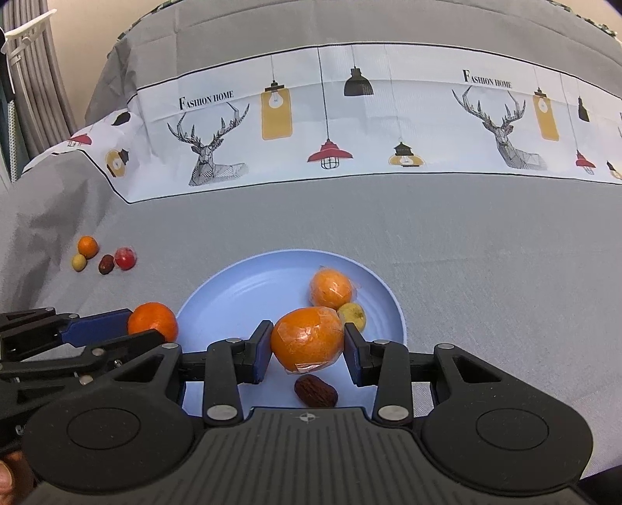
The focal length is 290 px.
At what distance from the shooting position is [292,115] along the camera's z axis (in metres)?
0.526

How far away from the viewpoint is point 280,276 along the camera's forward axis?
0.300 metres

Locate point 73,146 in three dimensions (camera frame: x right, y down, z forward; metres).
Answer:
(-0.485, -0.235, 0.418)

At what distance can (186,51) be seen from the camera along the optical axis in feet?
1.606

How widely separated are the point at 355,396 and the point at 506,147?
1.847 ft

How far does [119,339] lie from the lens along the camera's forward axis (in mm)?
140

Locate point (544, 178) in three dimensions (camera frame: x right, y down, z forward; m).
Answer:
(0.461, -0.161, 0.414)

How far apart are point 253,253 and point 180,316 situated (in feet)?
0.428

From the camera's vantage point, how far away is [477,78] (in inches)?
17.83

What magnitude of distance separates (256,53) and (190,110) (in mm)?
190

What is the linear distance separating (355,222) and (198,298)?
215mm

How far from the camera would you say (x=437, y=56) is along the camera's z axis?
0.452 metres

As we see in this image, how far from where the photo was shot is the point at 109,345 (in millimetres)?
131

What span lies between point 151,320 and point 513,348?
0.287m

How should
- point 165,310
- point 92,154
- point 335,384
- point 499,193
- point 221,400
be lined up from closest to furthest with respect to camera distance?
1. point 221,400
2. point 165,310
3. point 335,384
4. point 499,193
5. point 92,154

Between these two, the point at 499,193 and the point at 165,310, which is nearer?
the point at 165,310

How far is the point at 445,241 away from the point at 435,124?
0.310m

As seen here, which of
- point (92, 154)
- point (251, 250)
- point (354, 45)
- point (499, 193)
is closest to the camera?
point (251, 250)

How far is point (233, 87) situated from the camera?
526 millimetres

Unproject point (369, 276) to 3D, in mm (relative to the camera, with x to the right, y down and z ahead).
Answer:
(55, 15, 260)

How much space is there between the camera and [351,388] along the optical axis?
204mm

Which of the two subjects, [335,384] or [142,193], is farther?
[142,193]

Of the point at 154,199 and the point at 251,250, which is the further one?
the point at 154,199
